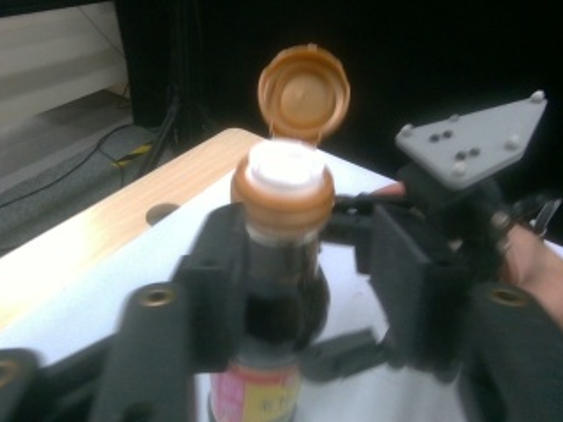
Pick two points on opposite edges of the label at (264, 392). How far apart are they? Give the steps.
Real size: about 5.2 cm
Edges: (212, 392), (298, 392)
Size in pixels = 298 - 212 = 86 px
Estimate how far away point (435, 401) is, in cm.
32.1
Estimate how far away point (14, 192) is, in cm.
147.2
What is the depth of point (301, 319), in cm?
17.6
